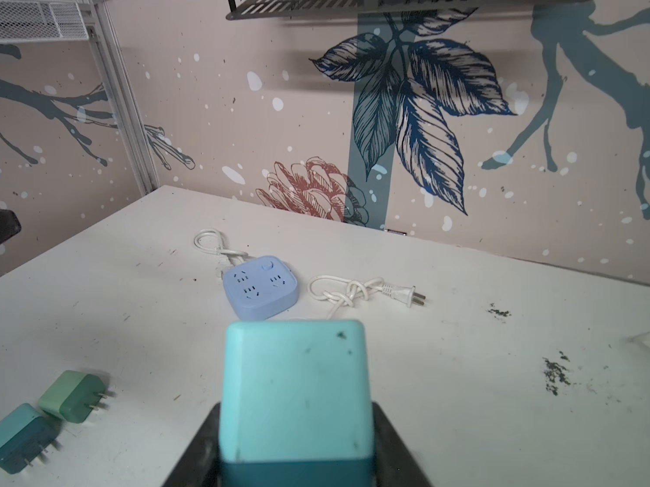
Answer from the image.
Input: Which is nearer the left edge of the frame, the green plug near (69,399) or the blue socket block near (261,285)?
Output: the green plug
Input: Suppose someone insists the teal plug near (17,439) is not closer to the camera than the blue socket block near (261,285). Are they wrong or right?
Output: wrong
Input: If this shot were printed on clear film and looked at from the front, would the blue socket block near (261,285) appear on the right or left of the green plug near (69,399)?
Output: right
